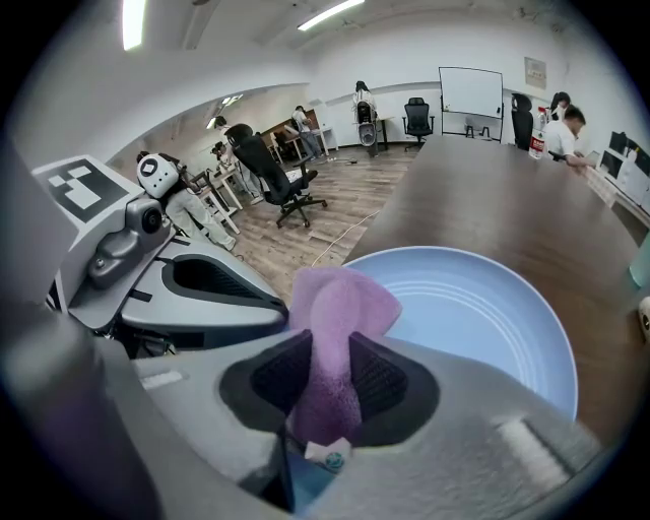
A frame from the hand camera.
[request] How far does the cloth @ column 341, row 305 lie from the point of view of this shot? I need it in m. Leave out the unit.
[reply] 0.11
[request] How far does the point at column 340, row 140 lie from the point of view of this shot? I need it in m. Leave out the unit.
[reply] 3.98
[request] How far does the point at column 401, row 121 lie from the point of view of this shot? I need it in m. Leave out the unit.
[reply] 2.76
